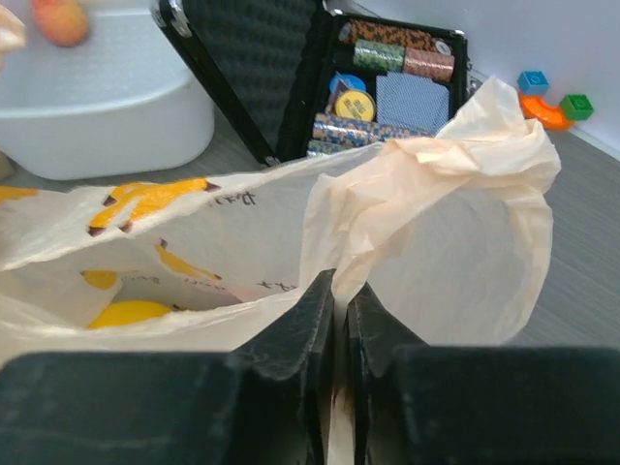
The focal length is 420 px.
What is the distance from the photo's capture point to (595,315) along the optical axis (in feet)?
1.460

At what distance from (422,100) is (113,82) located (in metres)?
0.417

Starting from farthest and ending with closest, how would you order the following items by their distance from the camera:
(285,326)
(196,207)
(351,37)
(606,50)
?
(351,37) > (606,50) > (196,207) > (285,326)

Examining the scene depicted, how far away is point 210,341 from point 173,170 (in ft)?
1.153

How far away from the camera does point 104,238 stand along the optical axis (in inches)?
8.01

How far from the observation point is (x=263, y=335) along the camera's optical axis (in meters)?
0.091

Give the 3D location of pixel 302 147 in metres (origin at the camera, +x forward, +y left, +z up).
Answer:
(0.494, 0.007, 0.099)

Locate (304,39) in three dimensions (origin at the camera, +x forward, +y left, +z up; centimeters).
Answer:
(57.2, 0.6, 26.3)

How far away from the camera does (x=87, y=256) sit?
217 mm

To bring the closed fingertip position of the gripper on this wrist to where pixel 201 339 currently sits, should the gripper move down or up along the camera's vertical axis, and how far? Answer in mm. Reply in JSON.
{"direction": "down", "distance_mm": 37}

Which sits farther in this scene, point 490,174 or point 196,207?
point 196,207

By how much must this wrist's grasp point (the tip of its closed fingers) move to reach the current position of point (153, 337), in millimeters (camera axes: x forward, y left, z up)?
(65, 87, -35)

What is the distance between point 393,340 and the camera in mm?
85

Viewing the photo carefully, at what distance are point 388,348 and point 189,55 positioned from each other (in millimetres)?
345

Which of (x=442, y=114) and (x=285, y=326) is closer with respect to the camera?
(x=285, y=326)

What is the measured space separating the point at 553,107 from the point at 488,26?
5.82 inches

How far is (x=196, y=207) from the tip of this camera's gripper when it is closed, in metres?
0.092

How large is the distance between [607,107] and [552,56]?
0.337 ft

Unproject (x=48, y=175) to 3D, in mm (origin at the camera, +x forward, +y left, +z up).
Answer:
(500, 295, 64)

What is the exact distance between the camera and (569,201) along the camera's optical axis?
0.513m

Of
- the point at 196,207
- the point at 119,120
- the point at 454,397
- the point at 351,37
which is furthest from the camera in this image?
the point at 351,37

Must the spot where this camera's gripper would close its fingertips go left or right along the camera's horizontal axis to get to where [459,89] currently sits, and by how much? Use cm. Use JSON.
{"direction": "right", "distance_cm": 19.1}

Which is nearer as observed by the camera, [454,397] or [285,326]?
[454,397]

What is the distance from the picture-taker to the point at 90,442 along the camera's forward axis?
32mm

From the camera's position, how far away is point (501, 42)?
0.575 m

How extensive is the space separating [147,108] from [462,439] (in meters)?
0.428

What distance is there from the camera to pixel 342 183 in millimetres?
123
